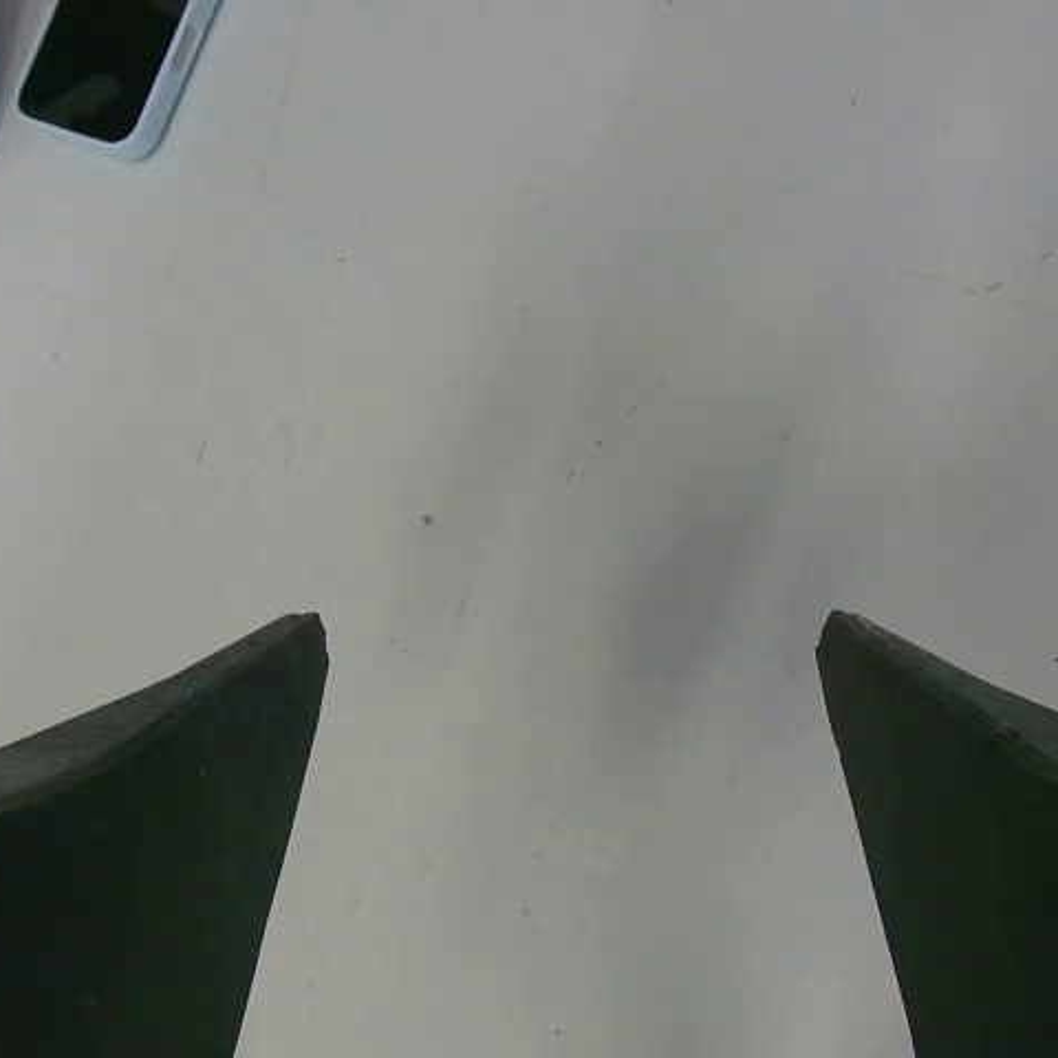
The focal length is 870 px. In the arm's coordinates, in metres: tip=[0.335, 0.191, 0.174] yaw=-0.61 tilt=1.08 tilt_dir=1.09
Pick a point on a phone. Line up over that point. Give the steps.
Phone: at (113, 60)
Spot straight below the gripper: (682, 659)
Error right in the image ≈ -0.236 m
Error up in the image ≈ 0.257 m
Image right, in the arm's axes = (cos(yaw), sin(yaw)) = (cos(-0.61), sin(-0.61)) = (0.820, -0.573)
Image up, in the arm's axes = (-sin(yaw), cos(yaw)) = (0.573, 0.820)
Move = error right × image right + error up × image up = -0.236 × (0.820, -0.573) + 0.257 × (0.573, 0.820) = (-0.046, 0.346) m
New position = tip + move = (0.335, 0.191) + (-0.046, 0.346) = (0.289, 0.537) m
Distance to move = √((-0.046)² + 0.346²) = 0.349 m
Already lined up (within 0.02 m)? 0.349 ≥ 0.02, so no
